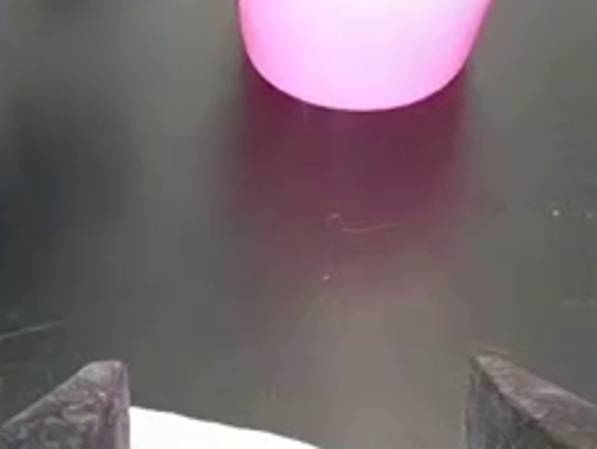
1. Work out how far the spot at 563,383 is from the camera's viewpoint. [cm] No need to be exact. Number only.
32
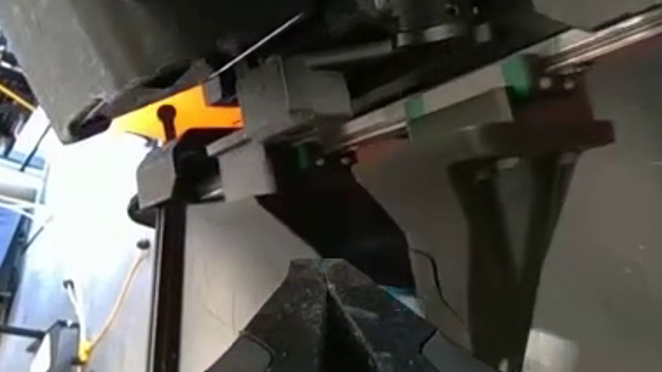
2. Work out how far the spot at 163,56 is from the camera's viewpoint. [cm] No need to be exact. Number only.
11
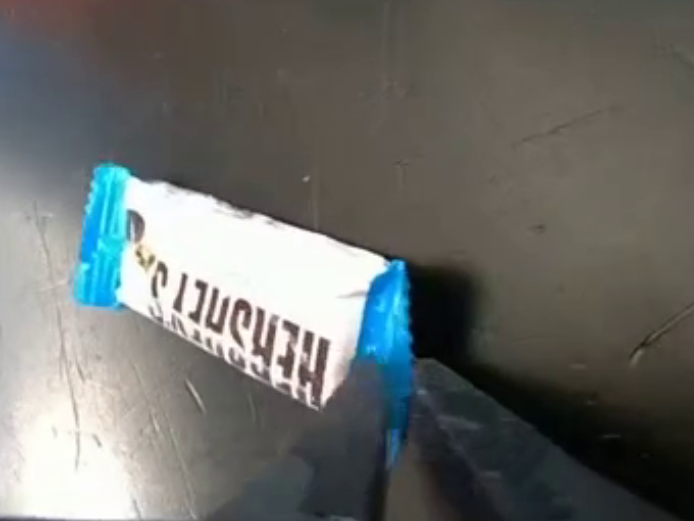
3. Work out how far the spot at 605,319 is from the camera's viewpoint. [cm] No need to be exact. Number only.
9
